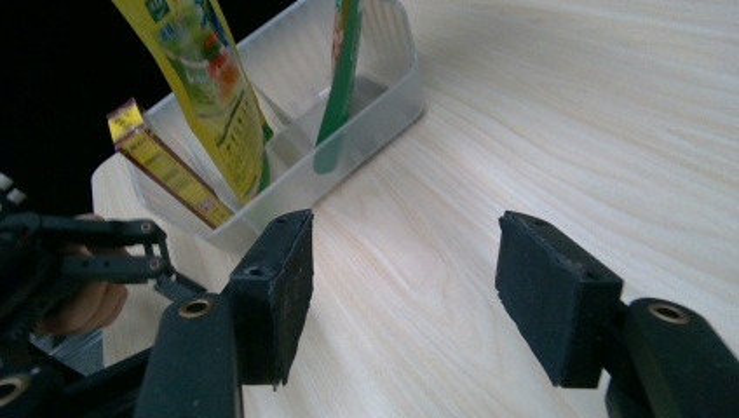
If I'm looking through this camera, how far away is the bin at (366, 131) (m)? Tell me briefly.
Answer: It's 0.303 m away.
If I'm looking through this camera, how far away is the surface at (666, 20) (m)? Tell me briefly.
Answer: It's 0.300 m away.
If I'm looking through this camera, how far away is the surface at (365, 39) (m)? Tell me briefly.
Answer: It's 0.360 m away.
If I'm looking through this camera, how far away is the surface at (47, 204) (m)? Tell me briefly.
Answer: It's 0.927 m away.
